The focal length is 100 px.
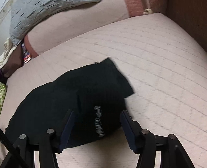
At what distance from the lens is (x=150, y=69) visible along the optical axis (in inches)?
8.96

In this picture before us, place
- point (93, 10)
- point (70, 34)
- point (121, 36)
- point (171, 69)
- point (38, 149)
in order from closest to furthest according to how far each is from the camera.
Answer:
point (38, 149)
point (171, 69)
point (121, 36)
point (93, 10)
point (70, 34)

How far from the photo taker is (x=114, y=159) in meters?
0.15

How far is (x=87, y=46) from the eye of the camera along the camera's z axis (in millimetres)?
363

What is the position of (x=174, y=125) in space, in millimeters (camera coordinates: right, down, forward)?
(139, 79, 144)

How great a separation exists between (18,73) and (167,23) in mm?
924

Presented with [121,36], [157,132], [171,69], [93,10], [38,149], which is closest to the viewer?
[38,149]

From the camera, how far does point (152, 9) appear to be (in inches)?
14.80

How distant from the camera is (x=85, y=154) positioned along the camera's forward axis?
0.551ft

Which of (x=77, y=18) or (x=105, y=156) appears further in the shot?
(x=77, y=18)

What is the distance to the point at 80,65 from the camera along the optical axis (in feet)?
1.03

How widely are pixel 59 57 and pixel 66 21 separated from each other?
210 millimetres

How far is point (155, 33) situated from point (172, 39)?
0.07 metres

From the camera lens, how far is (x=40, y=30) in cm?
43.5

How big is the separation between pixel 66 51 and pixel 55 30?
0.609 feet

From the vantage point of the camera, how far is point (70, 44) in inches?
16.62

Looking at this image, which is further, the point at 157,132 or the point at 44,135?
the point at 157,132

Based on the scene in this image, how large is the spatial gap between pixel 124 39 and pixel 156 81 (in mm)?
195

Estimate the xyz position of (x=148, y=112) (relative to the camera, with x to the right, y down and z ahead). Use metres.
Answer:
(0.090, 0.056, 0.179)

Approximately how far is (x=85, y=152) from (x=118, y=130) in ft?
0.28

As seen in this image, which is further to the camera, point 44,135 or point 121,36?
point 121,36

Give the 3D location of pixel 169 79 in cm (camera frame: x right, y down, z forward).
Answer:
(15.7, -1.2, 19.8)

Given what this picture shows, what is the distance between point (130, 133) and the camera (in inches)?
3.21
